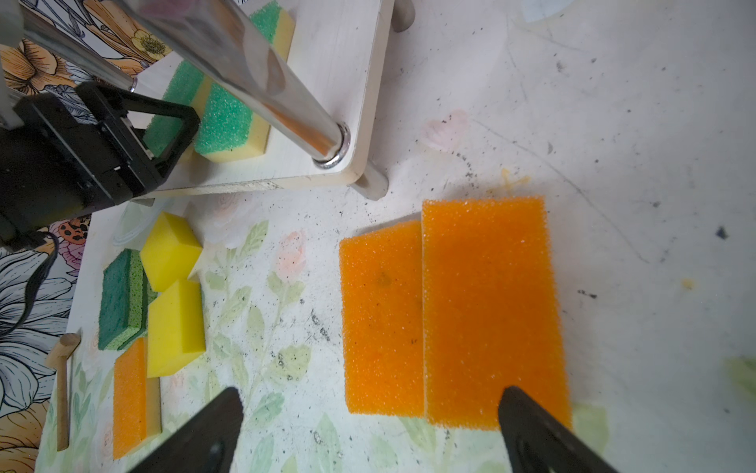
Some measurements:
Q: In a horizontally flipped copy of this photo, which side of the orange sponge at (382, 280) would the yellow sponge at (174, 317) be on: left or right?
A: right
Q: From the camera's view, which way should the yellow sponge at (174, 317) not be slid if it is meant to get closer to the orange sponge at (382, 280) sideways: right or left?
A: left
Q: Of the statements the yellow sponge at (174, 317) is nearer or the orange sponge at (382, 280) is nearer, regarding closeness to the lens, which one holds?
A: the orange sponge is nearer
